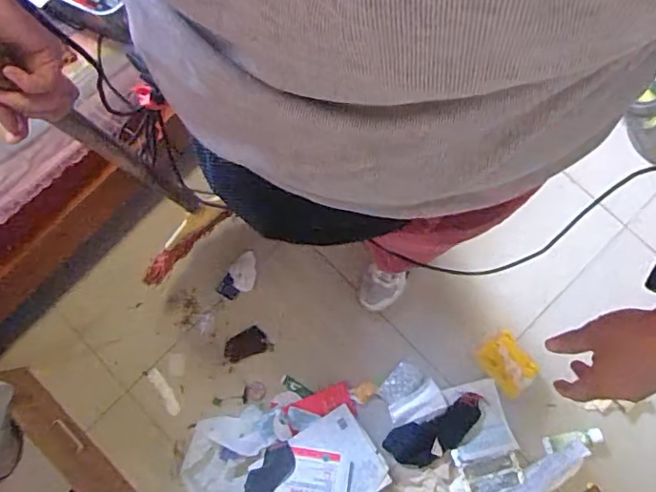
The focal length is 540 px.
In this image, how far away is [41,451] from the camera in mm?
1308

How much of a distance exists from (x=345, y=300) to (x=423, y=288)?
8.10 inches

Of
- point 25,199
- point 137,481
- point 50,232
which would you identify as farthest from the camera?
point 137,481

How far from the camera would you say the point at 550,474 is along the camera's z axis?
1.268 meters

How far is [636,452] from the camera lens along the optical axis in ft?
4.309

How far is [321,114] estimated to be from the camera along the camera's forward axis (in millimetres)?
265

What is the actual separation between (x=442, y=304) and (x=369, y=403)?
1.011 ft

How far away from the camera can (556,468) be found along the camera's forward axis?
127.3cm

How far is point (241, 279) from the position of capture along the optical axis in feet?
4.701

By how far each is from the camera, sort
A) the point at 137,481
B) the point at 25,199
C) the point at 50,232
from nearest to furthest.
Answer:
the point at 25,199
the point at 50,232
the point at 137,481

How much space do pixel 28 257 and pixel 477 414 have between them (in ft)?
3.639

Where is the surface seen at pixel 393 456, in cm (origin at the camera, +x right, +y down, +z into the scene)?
(15.7, 50.4, 130.6)

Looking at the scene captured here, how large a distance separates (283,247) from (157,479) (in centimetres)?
65.7

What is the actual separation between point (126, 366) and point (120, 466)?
24.2 centimetres

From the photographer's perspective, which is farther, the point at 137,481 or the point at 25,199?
the point at 137,481

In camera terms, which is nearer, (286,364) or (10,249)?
(10,249)

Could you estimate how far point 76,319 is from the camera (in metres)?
1.433

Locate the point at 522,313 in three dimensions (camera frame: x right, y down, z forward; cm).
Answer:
(47.7, 16.5, 133.9)

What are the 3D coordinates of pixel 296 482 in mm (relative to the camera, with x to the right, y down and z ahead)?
(-76, 561, 1290)

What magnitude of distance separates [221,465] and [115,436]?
27.3 centimetres

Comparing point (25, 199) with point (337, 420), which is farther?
point (337, 420)

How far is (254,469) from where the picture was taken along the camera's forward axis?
1324 millimetres

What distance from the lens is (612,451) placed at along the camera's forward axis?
1.325 m
